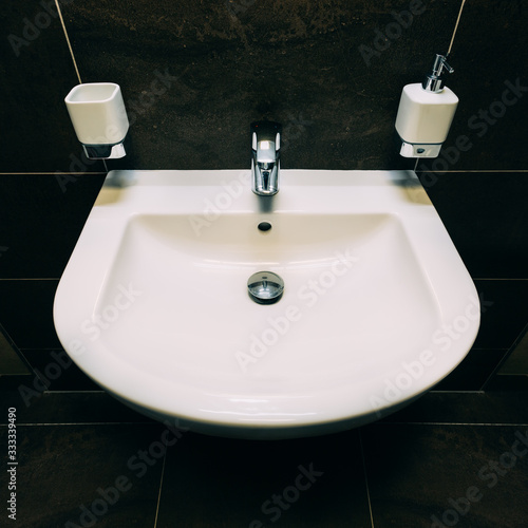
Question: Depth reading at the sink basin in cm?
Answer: About 94.8 centimeters.

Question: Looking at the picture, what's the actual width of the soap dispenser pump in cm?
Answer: About 8.5 centimeters.

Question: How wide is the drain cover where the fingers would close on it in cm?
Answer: About 5.9 centimeters.

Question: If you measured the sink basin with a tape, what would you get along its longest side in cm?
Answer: About 64.9 centimeters.

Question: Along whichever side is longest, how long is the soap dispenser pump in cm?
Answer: About 16.3 centimeters.

